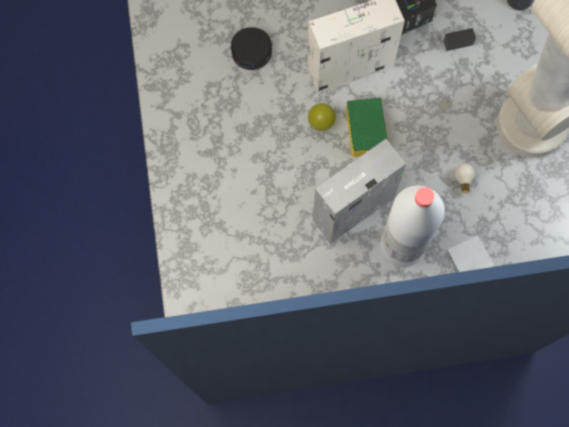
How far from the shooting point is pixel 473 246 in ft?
5.712

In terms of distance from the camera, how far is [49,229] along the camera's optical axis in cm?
265.5

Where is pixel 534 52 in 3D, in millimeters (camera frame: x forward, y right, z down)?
(1865, 518, -334)

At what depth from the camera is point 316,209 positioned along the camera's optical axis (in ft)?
5.489

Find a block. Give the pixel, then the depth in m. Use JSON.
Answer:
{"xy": [459, 39], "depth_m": 1.837}

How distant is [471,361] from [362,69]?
1.047m

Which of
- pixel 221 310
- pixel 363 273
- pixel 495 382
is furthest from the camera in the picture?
pixel 495 382

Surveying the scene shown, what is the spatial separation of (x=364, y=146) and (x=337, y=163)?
6.9 cm

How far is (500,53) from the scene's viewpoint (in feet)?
6.117

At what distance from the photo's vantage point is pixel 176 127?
182.5 centimetres

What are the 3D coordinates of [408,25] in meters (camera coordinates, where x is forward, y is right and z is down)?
(1.850, 0.255, -0.386)

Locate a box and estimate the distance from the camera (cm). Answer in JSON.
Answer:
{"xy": [357, 190], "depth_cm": 157.0}

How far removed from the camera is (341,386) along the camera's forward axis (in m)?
2.514

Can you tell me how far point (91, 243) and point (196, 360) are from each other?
41.30 inches

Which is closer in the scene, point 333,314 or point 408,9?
point 333,314

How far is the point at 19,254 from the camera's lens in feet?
8.638

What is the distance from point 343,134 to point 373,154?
237mm

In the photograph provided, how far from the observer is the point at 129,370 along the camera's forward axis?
8.309ft
